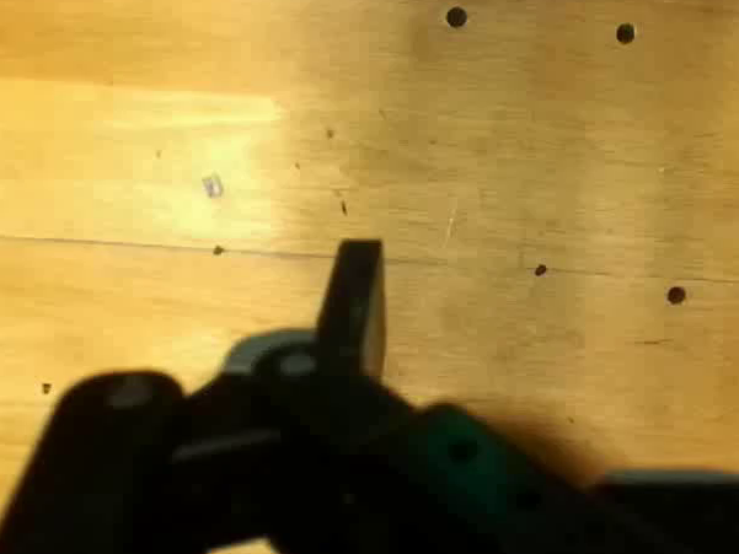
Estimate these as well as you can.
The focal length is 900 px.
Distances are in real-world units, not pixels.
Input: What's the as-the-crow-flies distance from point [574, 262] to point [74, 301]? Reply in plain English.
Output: From point [574, 262] to point [74, 301] it is 26.9 cm.
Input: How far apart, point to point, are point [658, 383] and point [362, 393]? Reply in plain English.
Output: Measured in 3D, the distance from point [658, 383] to point [362, 393] is 40.5 cm.
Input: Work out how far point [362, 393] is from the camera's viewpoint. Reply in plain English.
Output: The depth of point [362, 393] is 11.0 cm.
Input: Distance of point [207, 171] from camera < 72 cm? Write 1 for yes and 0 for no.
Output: 1
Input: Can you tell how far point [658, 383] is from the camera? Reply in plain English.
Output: Point [658, 383] sits 48.0 cm from the camera.
